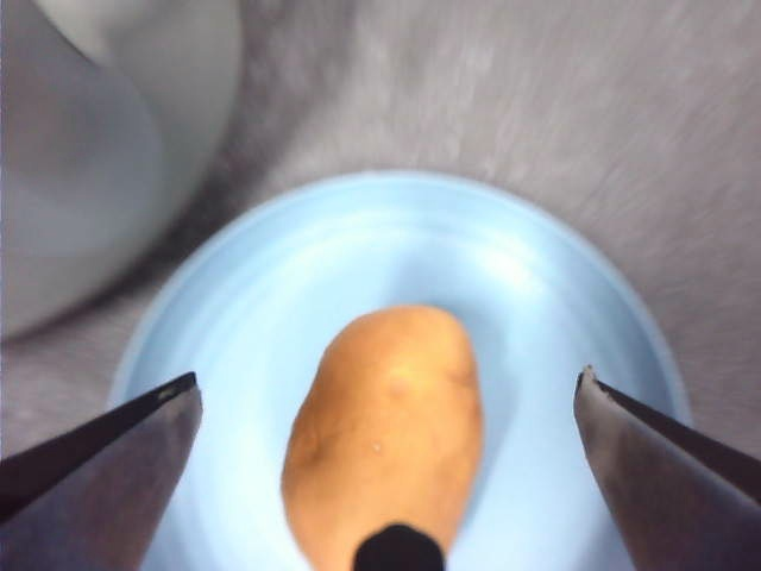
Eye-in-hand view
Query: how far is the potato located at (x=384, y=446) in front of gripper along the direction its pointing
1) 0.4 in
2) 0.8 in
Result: 1
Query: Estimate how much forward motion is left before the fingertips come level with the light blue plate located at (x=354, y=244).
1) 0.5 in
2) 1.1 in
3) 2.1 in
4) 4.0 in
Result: 4
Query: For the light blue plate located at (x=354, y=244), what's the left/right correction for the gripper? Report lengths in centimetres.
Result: 1.5 cm to the left
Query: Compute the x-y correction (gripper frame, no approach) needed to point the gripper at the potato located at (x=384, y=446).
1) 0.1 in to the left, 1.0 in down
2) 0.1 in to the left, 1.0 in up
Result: 1
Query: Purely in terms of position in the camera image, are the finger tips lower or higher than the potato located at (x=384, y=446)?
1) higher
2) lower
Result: 1
